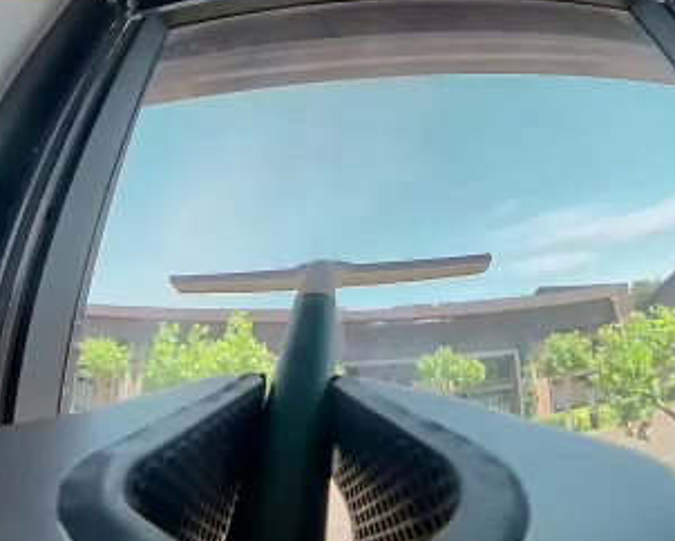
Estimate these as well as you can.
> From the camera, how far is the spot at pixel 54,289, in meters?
About 0.245 m from the camera.
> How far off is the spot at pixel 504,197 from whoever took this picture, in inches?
Close to 12.2 in.
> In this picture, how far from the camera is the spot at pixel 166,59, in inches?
I'd say 15.3 in.
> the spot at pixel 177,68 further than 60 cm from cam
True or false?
False
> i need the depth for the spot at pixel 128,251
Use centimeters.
Approximately 30.7 cm.
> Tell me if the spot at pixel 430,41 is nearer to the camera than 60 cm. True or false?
True
